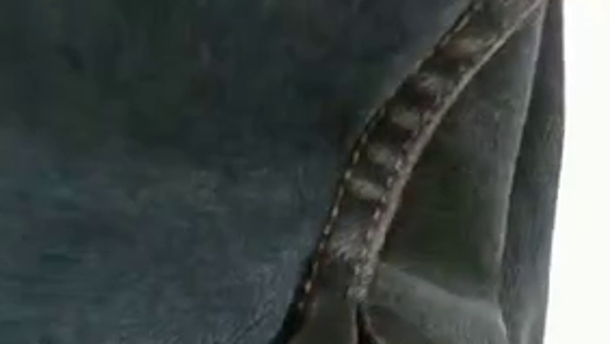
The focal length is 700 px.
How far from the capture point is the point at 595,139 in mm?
244

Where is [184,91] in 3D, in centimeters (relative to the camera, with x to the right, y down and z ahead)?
(-1.9, -1.3, 11.2)

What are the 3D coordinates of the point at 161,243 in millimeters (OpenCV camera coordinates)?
(-22, 11, 108)

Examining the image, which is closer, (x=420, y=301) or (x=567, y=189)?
(x=420, y=301)

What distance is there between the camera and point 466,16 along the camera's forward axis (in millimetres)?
115

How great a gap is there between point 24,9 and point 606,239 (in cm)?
17.4

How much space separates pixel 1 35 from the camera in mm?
107

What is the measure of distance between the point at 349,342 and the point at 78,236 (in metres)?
0.05

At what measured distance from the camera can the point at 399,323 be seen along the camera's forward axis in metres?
0.10

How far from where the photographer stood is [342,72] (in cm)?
11.5

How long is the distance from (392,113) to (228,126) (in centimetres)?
2.7

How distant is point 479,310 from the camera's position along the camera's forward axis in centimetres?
12.3

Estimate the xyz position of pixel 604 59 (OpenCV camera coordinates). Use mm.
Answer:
(117, -44, 279)

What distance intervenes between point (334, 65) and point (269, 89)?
0.44 inches

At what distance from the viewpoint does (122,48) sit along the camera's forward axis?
0.11 meters

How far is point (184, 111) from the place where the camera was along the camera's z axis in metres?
0.11

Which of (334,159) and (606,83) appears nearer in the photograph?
(334,159)

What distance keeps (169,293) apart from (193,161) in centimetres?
2.2

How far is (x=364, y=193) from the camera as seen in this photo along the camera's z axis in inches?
4.43

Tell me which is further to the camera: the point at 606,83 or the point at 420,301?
the point at 606,83
